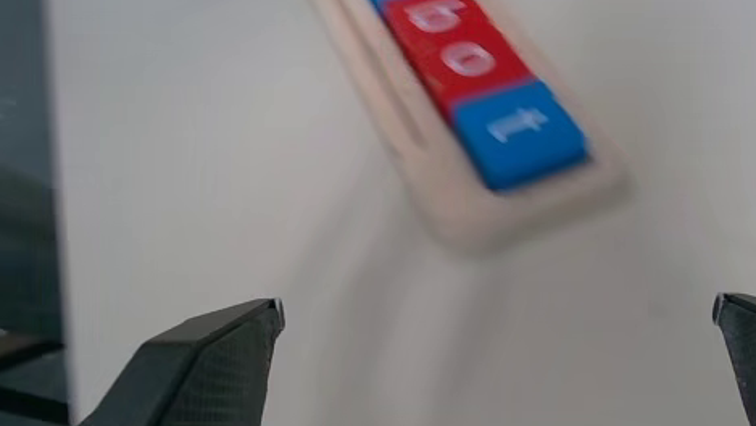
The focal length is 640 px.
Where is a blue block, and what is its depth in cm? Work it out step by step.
Location: (518, 136)
Endpoints: (469, 153), (567, 114)
Size in pixels = √((567 − 469)² + (153 − 114)²) = 105 px
Physical size ≈ 3.4 cm
Distance = focal length × physical size / size in pixels = 640 × 3.4 / 105 = 20.7 cm
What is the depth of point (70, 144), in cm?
22.9
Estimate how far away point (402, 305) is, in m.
0.173
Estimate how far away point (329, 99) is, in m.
0.230
